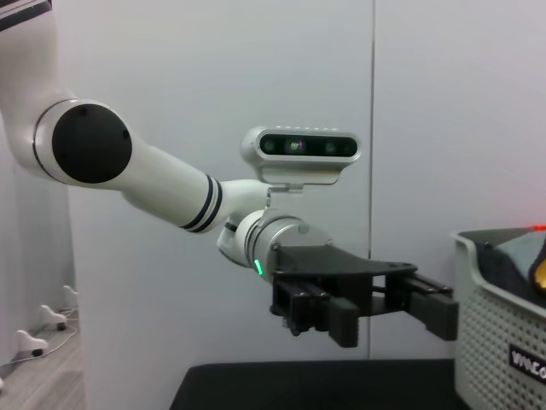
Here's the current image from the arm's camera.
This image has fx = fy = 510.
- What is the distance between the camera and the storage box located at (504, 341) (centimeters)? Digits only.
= 51.0
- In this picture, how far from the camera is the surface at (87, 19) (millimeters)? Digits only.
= 672
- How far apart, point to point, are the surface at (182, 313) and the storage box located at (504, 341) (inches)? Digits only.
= 16.7
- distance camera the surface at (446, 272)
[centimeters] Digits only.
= 72.9
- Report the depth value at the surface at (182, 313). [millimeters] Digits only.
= 735
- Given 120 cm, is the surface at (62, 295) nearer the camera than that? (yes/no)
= no
